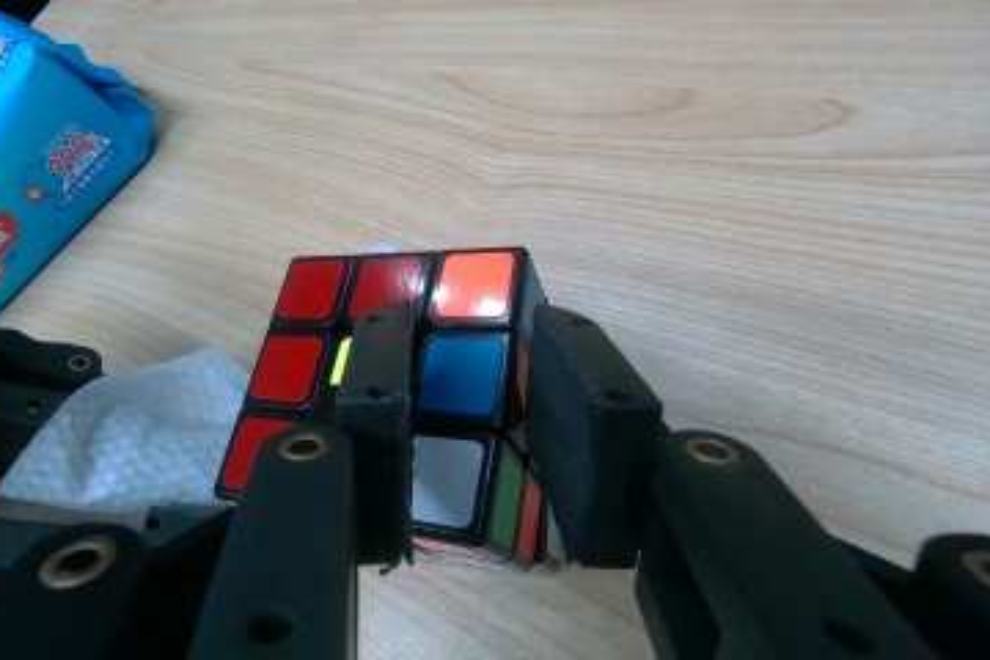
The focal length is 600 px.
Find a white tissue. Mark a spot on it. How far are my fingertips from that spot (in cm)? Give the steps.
Where the fingertips would meet: pixel (458, 375), depth: about 11.2 cm
White tissue: pixel (127, 449), depth: about 13.6 cm
Ahead = object depth - fingertip depth = 13.6 - 11.2 = 2.4 cm
Right of the fingertips: about -7.4 cm
Down from the fingertips: about 1.9 cm
Straight-line distance = sqrt(ahead^2 + right^2 + down^2) = sqrt(2.4^2 + (-7.4)^2 + 1.9^2) = 8.0 cm
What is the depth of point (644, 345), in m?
0.154
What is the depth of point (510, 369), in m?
0.096
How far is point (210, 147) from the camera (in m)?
0.274
